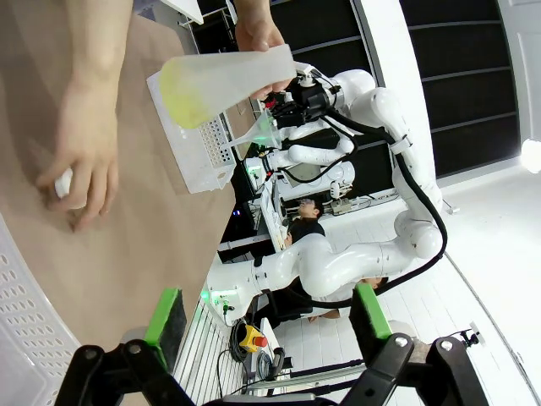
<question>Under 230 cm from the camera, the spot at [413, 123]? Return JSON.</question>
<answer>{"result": false}</answer>
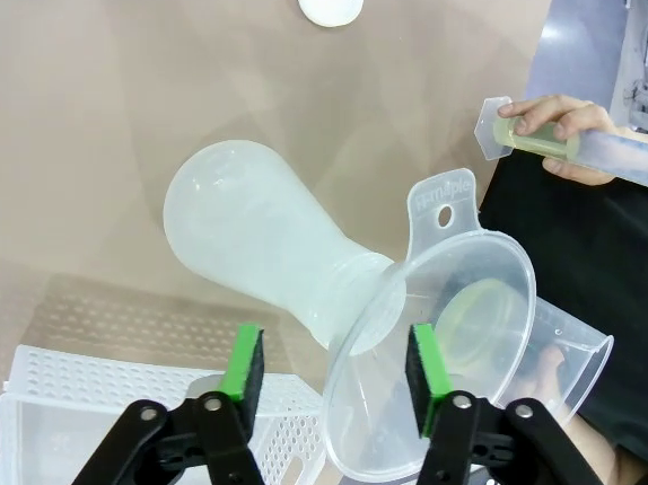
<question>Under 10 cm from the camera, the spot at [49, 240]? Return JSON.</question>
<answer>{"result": false}</answer>
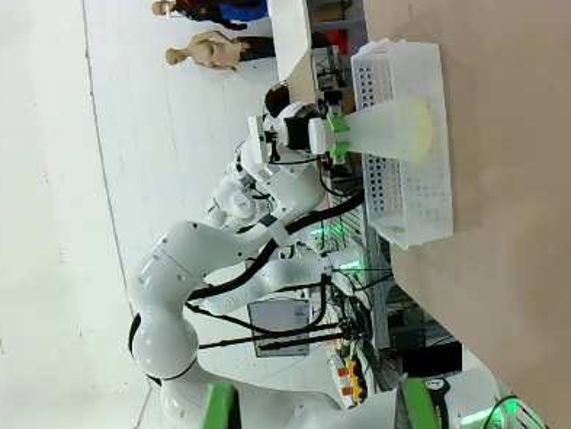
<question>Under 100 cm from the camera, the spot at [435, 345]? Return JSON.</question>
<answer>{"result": false}</answer>
